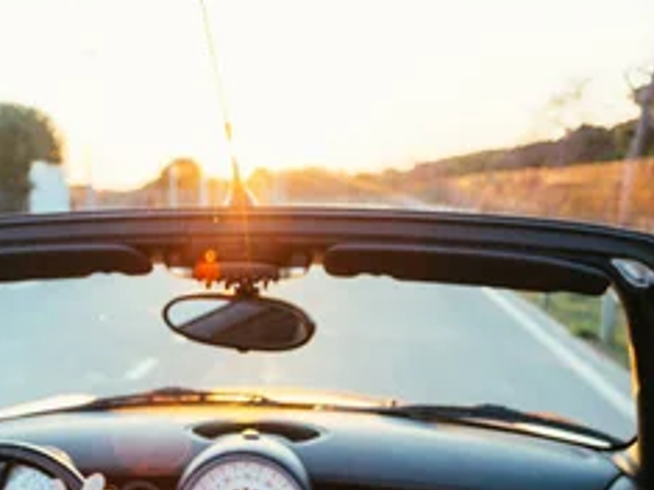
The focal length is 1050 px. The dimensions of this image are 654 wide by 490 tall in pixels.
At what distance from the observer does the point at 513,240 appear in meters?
2.38

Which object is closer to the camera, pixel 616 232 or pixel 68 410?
pixel 616 232

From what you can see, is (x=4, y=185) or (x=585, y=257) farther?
(x=4, y=185)

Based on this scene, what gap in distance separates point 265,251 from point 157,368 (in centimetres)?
776

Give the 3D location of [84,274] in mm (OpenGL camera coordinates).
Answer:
(-663, -79, -2823)

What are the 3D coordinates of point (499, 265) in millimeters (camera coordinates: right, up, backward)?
(383, -52, -2458)

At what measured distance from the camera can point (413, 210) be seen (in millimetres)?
2445

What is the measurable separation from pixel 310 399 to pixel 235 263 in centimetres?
112

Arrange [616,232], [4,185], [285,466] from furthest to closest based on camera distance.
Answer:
[4,185] > [285,466] > [616,232]

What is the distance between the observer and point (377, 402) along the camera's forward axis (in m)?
3.50

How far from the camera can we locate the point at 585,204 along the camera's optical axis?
121 feet

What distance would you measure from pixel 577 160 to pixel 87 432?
167ft

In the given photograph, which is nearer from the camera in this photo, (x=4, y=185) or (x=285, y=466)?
(x=285, y=466)

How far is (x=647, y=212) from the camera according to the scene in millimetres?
31883

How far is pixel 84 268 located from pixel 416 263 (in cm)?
86

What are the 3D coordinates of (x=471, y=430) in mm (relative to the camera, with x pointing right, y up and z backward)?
(432, -563, -3224)

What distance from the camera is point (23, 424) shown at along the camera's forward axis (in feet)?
10.7

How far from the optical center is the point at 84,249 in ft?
8.42

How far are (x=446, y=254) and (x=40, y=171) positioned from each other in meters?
41.9

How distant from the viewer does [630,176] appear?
3170 cm

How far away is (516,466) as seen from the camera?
117 inches

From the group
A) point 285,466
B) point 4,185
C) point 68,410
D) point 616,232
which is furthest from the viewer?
point 4,185

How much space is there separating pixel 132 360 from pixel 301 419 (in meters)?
7.68
